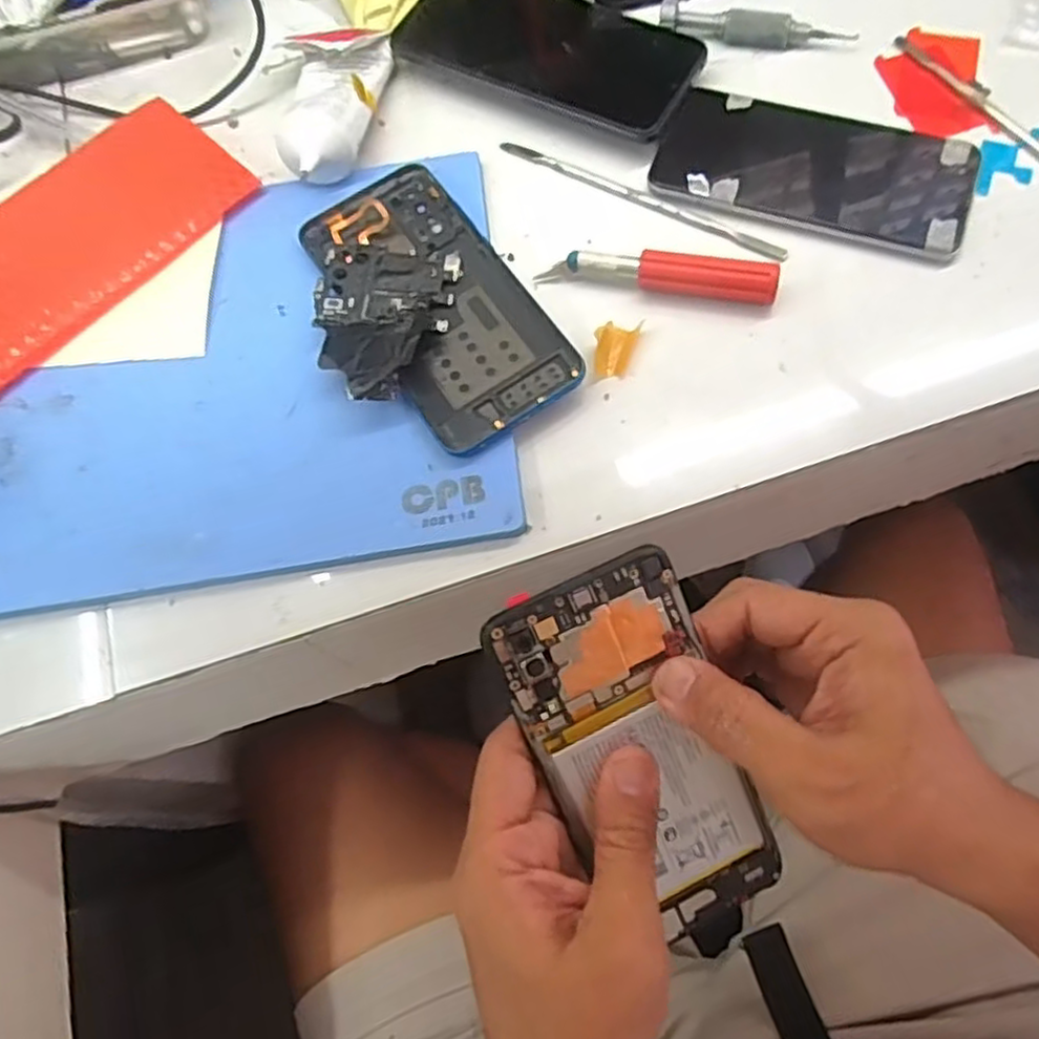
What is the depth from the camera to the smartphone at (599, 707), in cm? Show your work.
Edges: (565, 581), (727, 948)
Actual span across the view: about 15.3 cm
Apparent span = sqrt((727 - 565)^2 + (948 - 581)^2) = 401 px
Focal length: about 740 px
Depth = focal length * actual span / apparent span = 740 * 15.3 / 401 = 28.2 cm
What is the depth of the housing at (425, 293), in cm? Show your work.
Edges: (327, 209), (508, 432)
Actual span across the view: about 14.0 cm
Apparent span = sqrt((508 - 327)^2 + (432 - 209)^2) = 287 px
Depth = focal length * actual span / apparent span = 740 * 14.0 / 287 = 36.1 cm
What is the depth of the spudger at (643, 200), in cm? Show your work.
Edges: (503, 142), (787, 257)
Actual span across the view: about 16.1 cm
Apparent span = sqrt((787 - 503)^2 + (257 - 142)^2) = 306 px
Depth = focal length * actual span / apparent span = 740 * 16.1 / 306 = 38.9 cm
